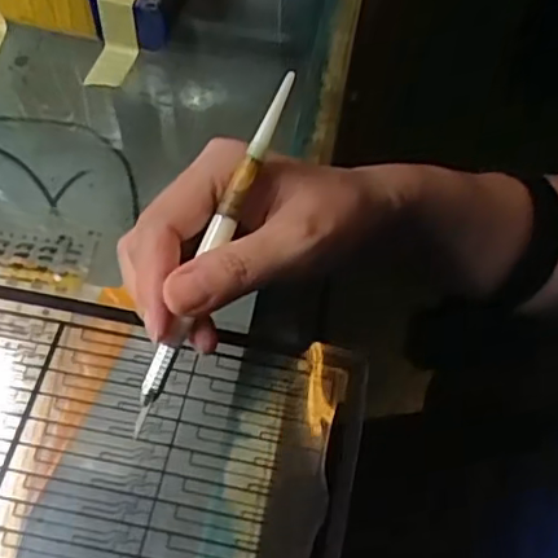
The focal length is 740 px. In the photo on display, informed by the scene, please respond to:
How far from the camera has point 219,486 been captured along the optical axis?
28.9 cm

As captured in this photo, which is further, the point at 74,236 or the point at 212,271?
the point at 74,236

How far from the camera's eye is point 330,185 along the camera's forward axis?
306mm

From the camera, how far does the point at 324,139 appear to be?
0.40m

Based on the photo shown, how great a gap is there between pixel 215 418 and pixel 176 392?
0.066 feet

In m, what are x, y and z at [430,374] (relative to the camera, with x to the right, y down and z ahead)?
(0.090, 0.057, 0.434)

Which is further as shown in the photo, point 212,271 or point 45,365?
point 45,365

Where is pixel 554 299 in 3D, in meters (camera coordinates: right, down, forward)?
(0.156, 0.012, 0.412)

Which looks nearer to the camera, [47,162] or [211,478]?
[211,478]

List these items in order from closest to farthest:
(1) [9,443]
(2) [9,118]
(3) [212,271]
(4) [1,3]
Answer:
1. (3) [212,271]
2. (1) [9,443]
3. (4) [1,3]
4. (2) [9,118]

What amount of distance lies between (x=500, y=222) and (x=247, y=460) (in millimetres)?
184

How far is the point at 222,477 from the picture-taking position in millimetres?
292

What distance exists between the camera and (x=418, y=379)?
1.427ft

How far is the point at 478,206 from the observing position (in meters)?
0.37

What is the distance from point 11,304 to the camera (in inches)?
12.94

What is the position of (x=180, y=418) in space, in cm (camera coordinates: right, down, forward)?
(-4.1, 5.8, 30.3)

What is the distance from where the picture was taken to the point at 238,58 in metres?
0.68

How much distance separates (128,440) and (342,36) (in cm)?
27.1

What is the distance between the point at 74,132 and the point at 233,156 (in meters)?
0.34

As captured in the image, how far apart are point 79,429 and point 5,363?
0.148ft

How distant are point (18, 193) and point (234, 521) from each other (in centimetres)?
42.5

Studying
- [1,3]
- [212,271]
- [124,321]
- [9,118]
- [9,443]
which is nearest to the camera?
[212,271]

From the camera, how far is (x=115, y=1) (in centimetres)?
40.7
